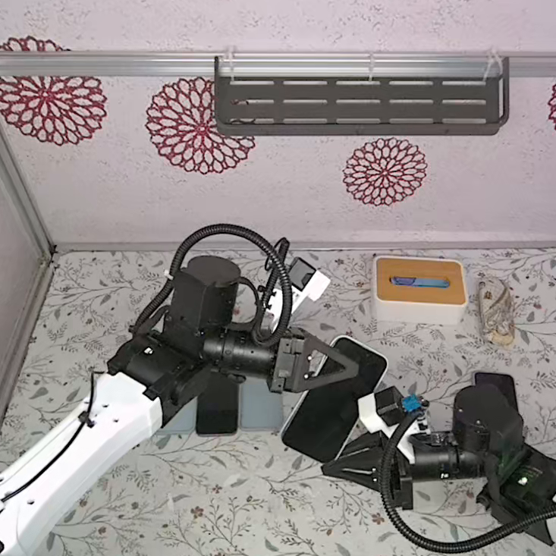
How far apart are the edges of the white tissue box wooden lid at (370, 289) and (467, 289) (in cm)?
18.7
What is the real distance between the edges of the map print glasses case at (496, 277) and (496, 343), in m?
0.147
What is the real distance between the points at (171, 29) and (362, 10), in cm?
30.7
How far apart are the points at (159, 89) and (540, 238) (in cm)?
87.9
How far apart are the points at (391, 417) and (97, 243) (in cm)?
88.8
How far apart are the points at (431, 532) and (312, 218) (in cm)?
67.0
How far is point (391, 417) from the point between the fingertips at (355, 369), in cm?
7.8
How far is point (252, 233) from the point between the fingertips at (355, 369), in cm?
22.2
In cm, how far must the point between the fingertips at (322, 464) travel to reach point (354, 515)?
23.9
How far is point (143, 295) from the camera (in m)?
1.154
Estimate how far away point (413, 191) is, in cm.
119.4
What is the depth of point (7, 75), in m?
0.973
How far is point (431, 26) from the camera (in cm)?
91.5
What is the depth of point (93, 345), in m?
1.068
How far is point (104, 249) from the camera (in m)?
1.251
